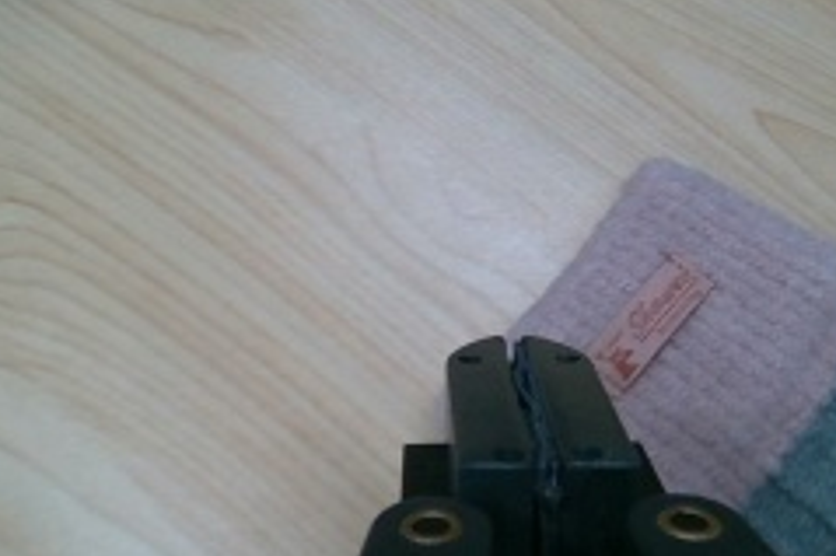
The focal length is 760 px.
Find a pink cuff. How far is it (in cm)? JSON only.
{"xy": [736, 361], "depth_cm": 16.1}
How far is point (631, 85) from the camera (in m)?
0.189
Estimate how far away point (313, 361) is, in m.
0.169
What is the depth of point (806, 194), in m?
0.175
